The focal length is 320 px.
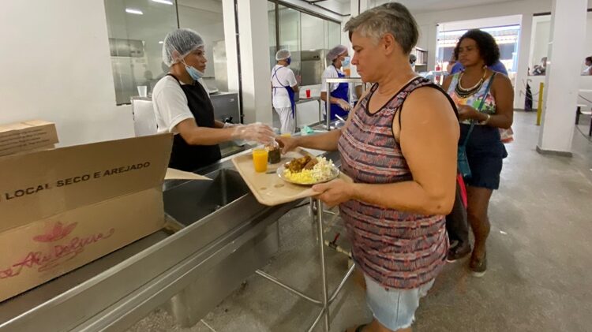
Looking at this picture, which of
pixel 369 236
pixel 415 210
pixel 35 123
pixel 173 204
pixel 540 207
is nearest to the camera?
pixel 415 210

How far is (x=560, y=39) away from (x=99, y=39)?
537 centimetres

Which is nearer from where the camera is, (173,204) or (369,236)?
(369,236)

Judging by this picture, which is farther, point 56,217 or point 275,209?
point 275,209

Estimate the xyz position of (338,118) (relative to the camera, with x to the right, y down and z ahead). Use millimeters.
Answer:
(425, -477, 3270)

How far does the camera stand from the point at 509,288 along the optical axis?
1982mm

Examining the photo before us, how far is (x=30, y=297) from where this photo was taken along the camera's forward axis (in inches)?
29.2

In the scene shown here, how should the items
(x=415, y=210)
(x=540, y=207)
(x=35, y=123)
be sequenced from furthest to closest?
1. (x=540, y=207)
2. (x=35, y=123)
3. (x=415, y=210)

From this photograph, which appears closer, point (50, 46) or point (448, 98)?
point (448, 98)

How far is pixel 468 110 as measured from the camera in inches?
71.1

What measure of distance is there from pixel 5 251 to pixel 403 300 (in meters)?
1.09

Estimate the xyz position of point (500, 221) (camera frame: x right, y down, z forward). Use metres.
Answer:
(1.77, 0.48, 2.82)

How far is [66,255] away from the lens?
0.78m

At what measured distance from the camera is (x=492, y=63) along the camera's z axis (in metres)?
1.96

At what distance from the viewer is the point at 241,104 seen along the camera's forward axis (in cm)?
378

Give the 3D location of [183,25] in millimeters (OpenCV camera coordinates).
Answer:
(-1672, -2089, 4828)

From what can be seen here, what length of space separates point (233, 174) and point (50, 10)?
6.48 ft

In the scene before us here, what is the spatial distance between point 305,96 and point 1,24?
4388mm

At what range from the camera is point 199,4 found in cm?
505

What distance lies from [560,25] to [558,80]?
71 cm

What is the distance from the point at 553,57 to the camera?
14.4ft

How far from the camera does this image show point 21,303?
73 cm

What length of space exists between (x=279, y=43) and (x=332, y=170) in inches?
212
